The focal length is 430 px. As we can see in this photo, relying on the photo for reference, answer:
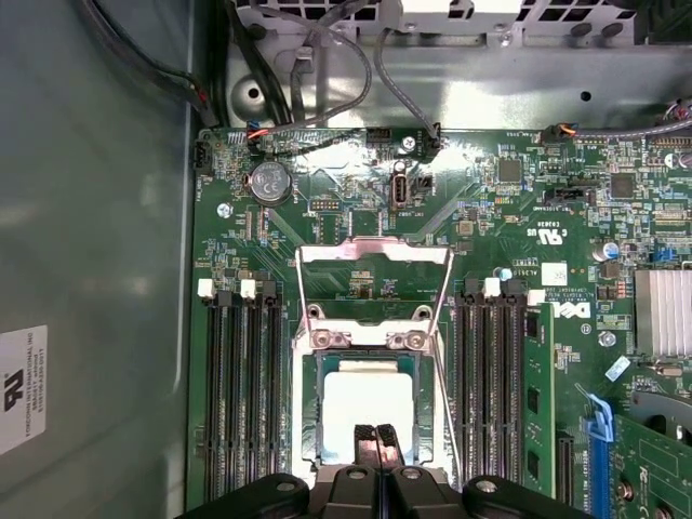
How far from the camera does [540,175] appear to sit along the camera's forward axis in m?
0.220

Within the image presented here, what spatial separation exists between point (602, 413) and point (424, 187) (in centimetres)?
13.7

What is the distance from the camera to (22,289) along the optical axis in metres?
0.109

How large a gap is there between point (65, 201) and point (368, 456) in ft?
0.388

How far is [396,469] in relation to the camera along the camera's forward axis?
0.368 feet

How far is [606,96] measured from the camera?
23.5 centimetres

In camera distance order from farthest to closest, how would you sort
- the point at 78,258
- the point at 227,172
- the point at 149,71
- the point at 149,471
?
the point at 227,172
the point at 149,471
the point at 149,71
the point at 78,258

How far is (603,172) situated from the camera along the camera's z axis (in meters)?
0.219

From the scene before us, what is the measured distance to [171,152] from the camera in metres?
0.201

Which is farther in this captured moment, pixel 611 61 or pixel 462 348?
pixel 611 61

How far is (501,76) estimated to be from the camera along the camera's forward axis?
237 millimetres

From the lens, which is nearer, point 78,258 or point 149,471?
point 78,258

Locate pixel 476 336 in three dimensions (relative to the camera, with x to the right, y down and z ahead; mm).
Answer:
(65, 35, 212)

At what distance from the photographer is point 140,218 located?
0.567 feet

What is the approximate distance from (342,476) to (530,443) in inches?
5.21

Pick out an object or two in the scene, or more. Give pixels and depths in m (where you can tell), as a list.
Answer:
- thin silver frame-shaped cpu cover [374, 251]
- small square silver-topped cpu [368, 398]: 0.207 m
- green motherboard [323, 205]: 0.221 m

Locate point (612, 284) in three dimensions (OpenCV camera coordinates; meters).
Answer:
(0.136, 0.010, 0.216)

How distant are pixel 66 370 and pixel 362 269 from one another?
133 millimetres
